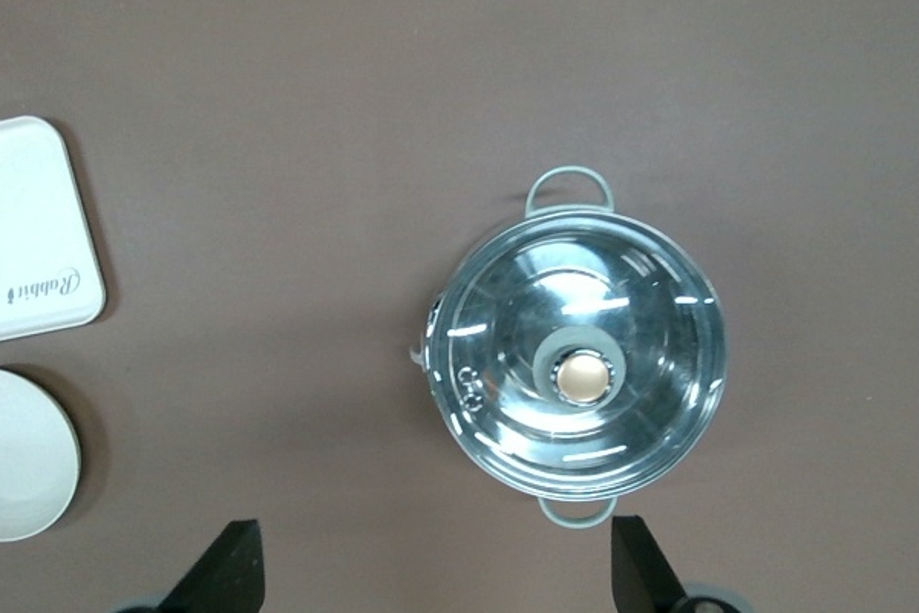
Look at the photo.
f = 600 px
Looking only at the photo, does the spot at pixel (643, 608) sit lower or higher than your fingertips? lower
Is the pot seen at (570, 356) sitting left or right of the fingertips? right
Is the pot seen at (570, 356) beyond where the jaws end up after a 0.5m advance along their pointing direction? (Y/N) N
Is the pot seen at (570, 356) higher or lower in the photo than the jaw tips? higher
